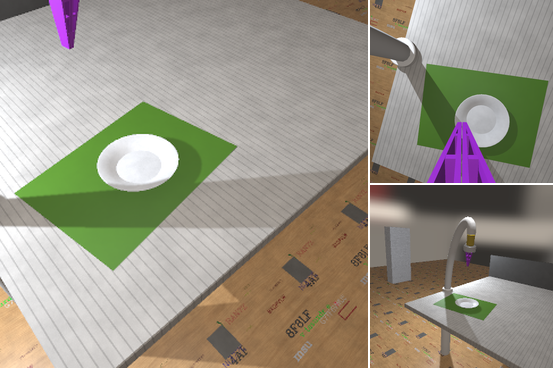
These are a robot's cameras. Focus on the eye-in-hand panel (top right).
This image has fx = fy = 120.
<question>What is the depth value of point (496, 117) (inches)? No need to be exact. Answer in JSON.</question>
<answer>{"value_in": 15}</answer>
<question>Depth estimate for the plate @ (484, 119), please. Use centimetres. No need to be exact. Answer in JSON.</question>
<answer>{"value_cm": 39}</answer>
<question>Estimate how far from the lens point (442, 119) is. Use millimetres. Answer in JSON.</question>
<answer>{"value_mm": 408}</answer>
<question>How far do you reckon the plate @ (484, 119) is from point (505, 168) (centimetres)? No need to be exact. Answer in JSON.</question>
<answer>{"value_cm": 18}</answer>
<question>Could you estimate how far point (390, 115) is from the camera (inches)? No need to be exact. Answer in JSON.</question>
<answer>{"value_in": 17}</answer>
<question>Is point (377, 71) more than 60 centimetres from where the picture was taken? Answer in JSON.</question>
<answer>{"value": true}</answer>
